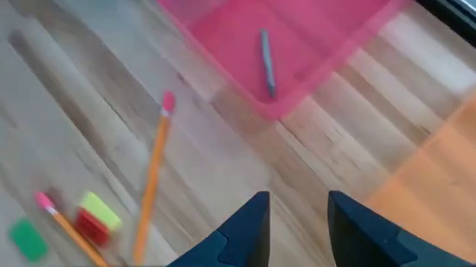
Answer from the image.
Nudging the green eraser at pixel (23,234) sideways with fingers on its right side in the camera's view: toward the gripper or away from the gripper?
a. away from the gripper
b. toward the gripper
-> a
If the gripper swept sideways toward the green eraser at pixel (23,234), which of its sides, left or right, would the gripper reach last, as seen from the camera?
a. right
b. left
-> b
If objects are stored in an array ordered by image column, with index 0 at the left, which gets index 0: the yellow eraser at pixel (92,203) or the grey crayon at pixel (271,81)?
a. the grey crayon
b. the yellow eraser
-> b
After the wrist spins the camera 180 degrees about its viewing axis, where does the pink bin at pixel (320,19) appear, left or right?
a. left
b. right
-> a
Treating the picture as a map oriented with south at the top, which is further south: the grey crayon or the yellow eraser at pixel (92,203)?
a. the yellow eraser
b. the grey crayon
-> b
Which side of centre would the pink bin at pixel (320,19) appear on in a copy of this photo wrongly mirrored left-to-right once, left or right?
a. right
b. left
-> b
